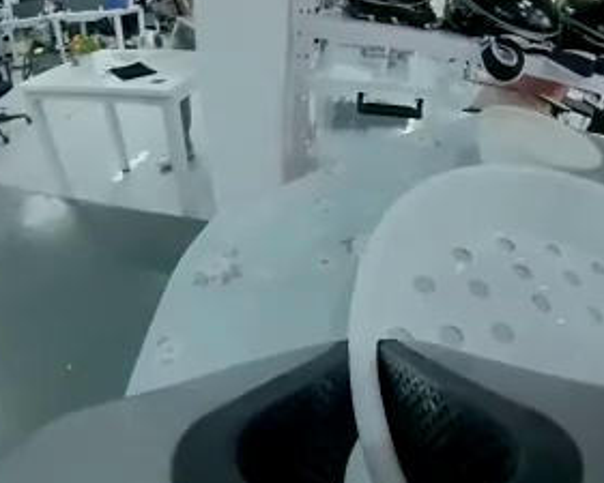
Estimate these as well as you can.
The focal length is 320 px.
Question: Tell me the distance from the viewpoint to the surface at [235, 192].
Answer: 42.3in.

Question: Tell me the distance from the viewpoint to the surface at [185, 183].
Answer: 54.1in.

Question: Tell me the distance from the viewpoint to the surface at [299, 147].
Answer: 39.1in.

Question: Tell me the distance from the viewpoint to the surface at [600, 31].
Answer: 24.8in.

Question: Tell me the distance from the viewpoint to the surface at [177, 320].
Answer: 6.1in.

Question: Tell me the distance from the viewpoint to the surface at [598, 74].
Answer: 27.6in.

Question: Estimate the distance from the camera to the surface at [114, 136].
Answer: 75.4in.

